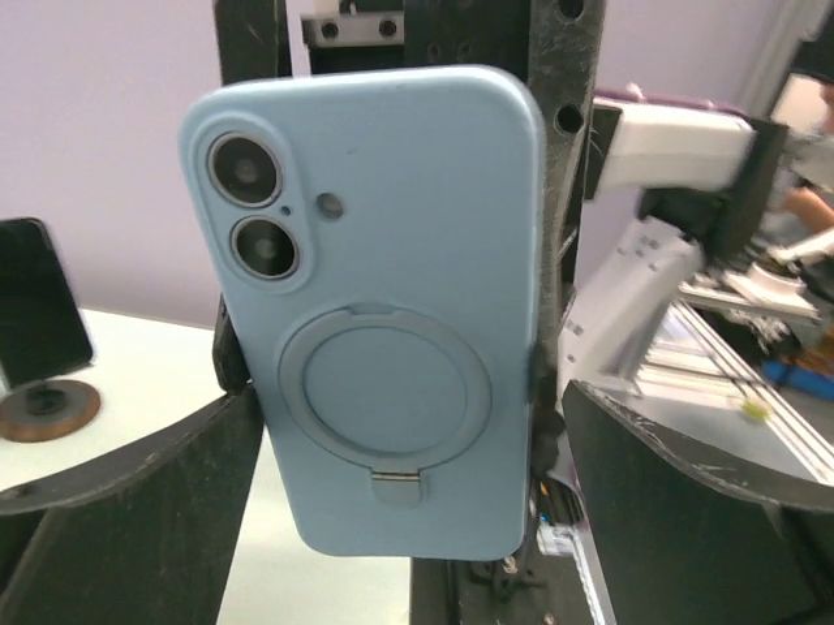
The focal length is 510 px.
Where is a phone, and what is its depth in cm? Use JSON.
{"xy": [369, 202], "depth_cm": 10.9}
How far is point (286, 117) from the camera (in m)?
0.101
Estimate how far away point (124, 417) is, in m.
0.539
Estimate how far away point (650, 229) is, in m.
0.456
